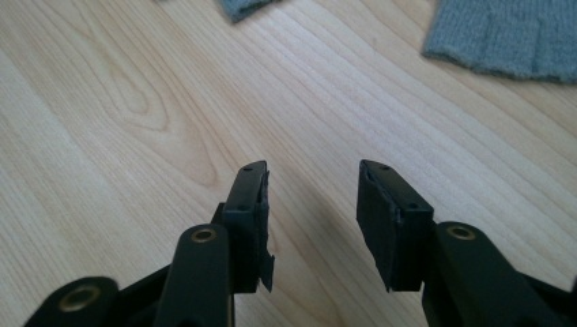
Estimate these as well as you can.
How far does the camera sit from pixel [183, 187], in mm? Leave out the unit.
133

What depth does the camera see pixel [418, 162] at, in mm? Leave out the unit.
132

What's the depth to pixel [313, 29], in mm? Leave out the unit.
149

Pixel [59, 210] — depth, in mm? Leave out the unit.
133

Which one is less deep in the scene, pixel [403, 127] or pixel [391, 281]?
pixel [391, 281]

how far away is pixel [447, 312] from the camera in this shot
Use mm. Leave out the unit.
61

